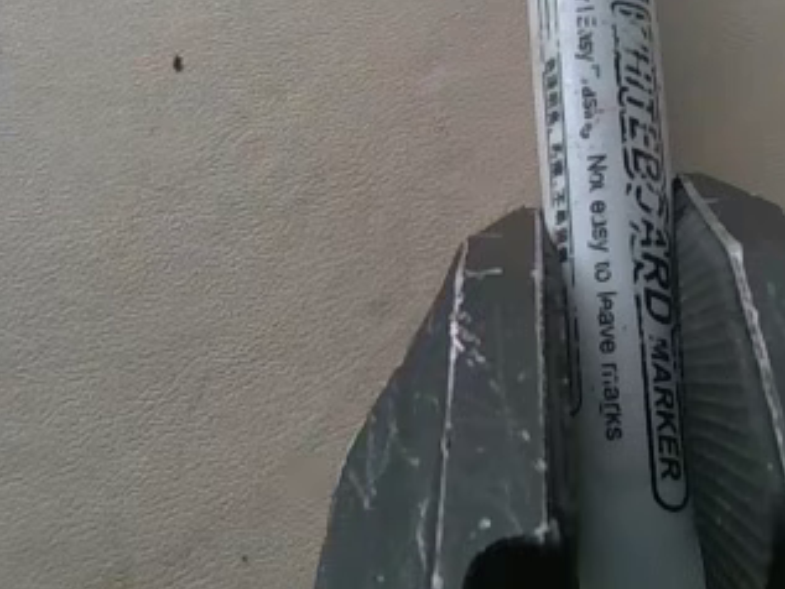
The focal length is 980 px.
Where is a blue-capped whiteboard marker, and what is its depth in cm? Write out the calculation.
Position in the image: (593, 8)
Endpoints: (543, 198), (671, 189)
Apparent size = √((671 − 543)² + (198 − 189)²) = 128 px
Physical size ≈ 1.3 cm
Depth = focal length × physical size / apparent size = 980 × 1.3 / 128 = 10.0 cm
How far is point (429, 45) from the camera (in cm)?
11.7
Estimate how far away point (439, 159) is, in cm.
11.0
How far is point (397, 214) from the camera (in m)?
0.107
